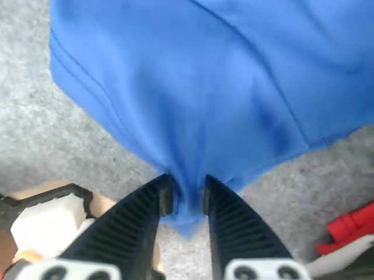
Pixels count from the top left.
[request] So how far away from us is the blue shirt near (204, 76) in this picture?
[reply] 12.1 cm
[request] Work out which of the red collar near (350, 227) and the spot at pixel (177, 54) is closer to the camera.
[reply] The spot at pixel (177, 54)
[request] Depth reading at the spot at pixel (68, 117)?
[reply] 15.7 cm
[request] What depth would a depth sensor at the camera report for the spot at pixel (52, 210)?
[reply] 18.1 cm
